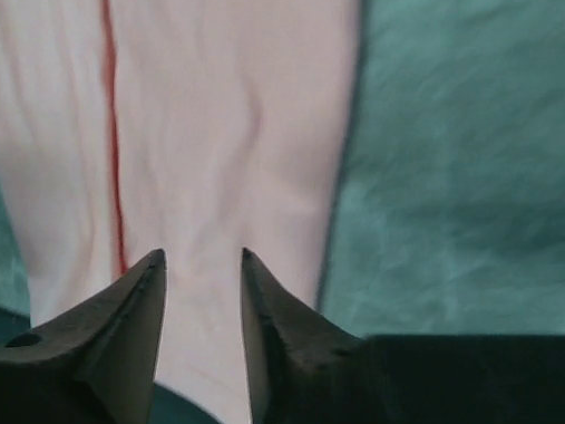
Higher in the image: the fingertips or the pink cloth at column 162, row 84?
the pink cloth at column 162, row 84
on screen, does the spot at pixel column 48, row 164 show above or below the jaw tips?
above
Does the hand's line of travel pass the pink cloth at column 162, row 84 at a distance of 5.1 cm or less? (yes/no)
yes
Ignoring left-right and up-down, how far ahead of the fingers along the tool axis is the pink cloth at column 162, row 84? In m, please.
0.091 m
